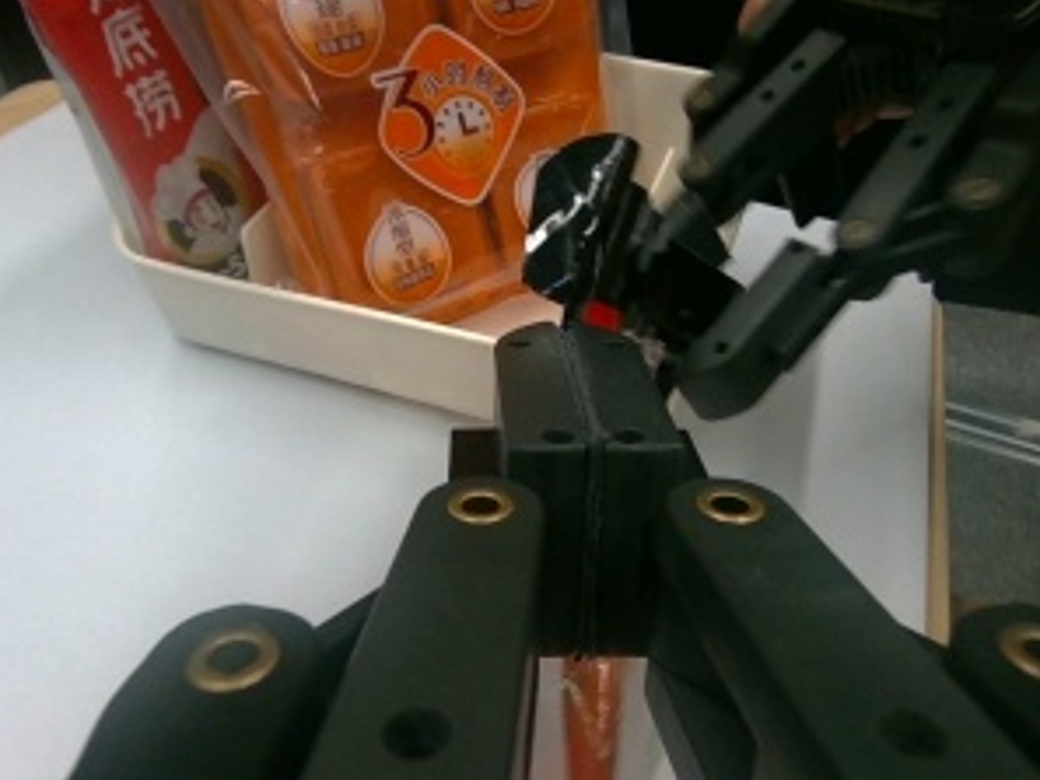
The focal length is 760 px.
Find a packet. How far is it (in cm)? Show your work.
Location: (183, 187)
Endpoints: (91, 158), (207, 101)
Size in the image = √((207 − 91)² + (158 − 101)²) = 129 px
Physical size ≈ 4.4 cm
Depth = focal length × physical size / size in the image = 760 × 4.4 / 129 = 25.9 cm
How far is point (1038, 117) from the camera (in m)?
0.146
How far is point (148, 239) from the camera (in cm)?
27.7
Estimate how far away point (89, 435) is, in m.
0.287
